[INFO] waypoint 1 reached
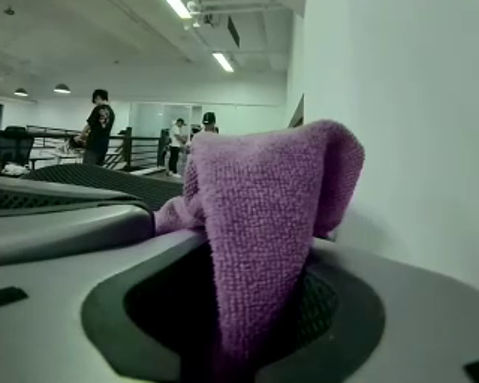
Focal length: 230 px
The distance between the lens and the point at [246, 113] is four hundred sixty-three centimetres.
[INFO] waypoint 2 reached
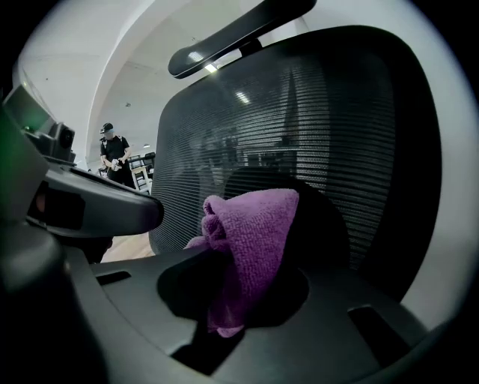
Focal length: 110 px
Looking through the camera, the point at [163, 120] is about twenty-six centimetres away.
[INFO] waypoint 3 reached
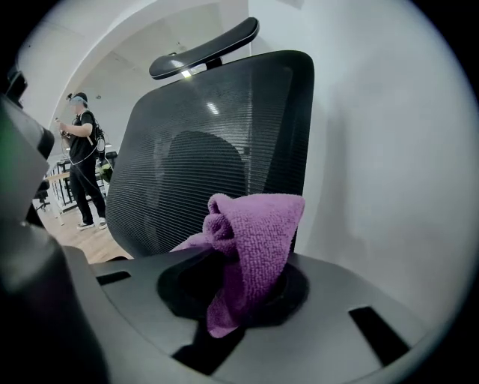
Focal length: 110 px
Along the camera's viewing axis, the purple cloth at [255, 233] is six centimetres out.
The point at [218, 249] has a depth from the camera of eight centimetres.
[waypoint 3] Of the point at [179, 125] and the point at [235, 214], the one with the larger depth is the point at [179, 125].
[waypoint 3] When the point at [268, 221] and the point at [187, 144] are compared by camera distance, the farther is the point at [187, 144].
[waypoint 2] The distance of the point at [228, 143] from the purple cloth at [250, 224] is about ten centimetres.
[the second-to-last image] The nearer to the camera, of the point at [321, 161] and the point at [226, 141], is the point at [321, 161].
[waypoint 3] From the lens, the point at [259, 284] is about five centimetres away.
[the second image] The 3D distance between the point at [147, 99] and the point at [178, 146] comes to four hundred sixty-seven centimetres.
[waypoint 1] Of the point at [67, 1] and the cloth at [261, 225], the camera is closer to the cloth at [261, 225].
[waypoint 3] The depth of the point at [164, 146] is eighteen centimetres.
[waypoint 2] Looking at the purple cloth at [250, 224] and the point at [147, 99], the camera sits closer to the purple cloth at [250, 224].
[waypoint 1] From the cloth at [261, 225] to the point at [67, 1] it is four hundred forty centimetres.
